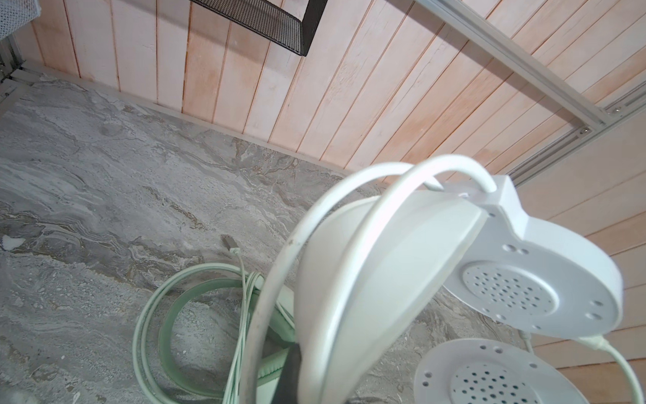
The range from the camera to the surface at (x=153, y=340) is 31.7 centimeters.
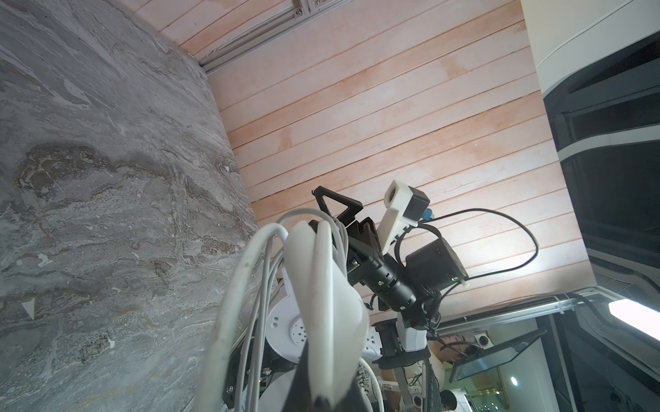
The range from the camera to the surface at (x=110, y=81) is 40.9 centimeters.
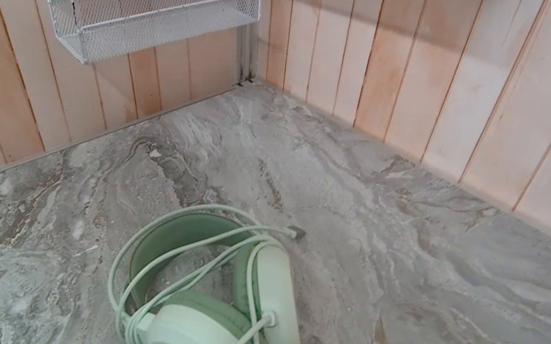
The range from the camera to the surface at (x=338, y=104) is 76.2 centimeters.
